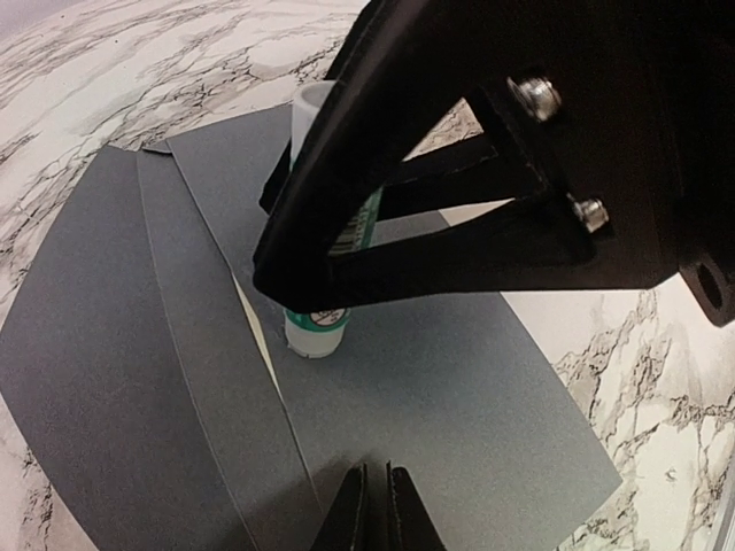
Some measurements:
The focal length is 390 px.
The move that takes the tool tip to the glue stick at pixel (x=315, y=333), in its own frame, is 1.7 centimeters to the left, 3.1 centimeters up and 2.7 centimeters forward.
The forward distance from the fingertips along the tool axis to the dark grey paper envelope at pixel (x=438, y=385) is 2.9 centimeters.
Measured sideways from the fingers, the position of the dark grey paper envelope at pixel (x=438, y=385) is 1.8 centimeters to the right.
